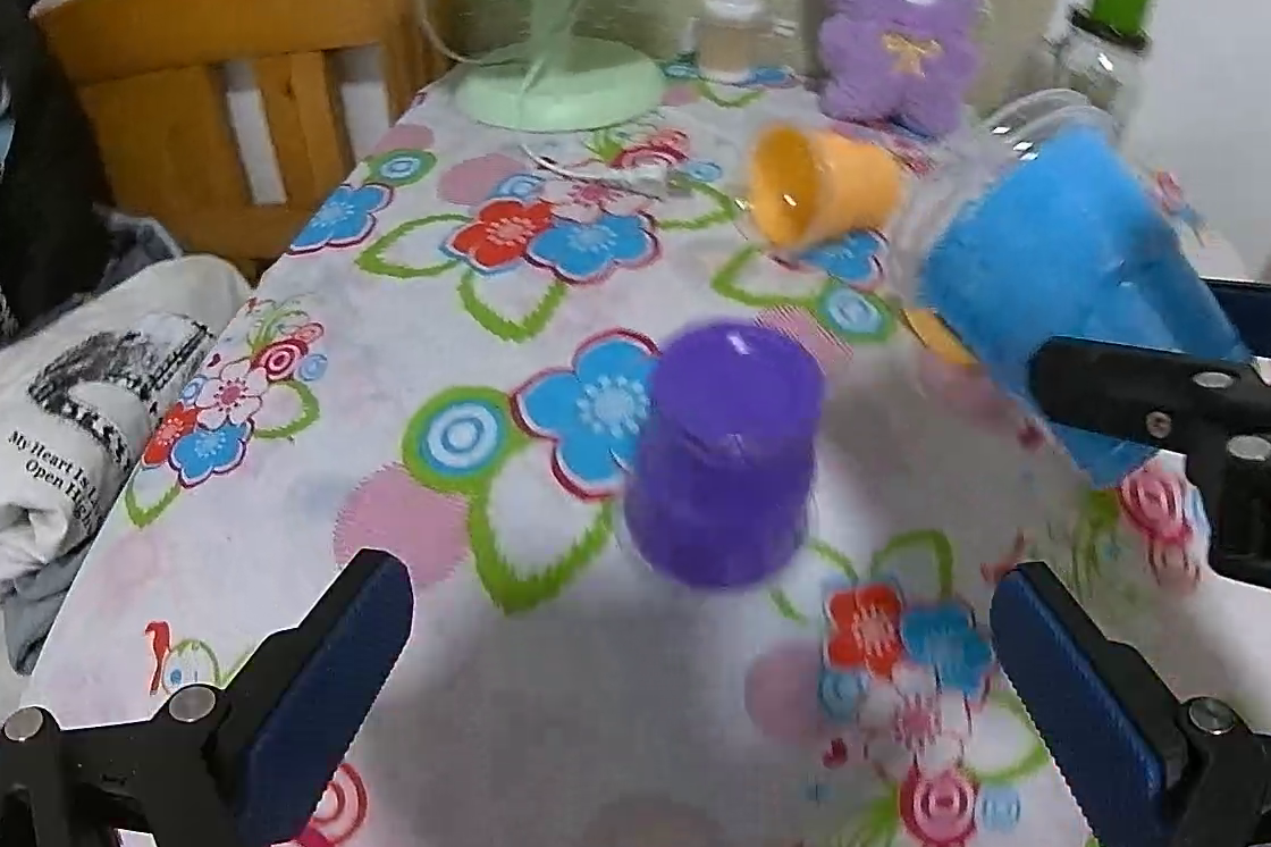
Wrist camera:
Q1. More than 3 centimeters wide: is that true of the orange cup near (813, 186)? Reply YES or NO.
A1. YES

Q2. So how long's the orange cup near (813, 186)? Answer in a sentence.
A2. Measured along its longest side, the orange cup near (813, 186) is about 9.0 centimeters.

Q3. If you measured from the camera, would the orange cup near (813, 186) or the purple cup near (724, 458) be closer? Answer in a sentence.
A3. Depth-wise, of the orange cup near (813, 186) and the purple cup near (724, 458), the nearer is the purple cup.

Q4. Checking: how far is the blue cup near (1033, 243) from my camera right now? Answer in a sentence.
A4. The blue cup near (1033, 243) has a depth from the camera of 14.0 centimeters.

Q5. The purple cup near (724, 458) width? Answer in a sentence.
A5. The width across the purple cup near (724, 458) works out to 5.6 centimeters.

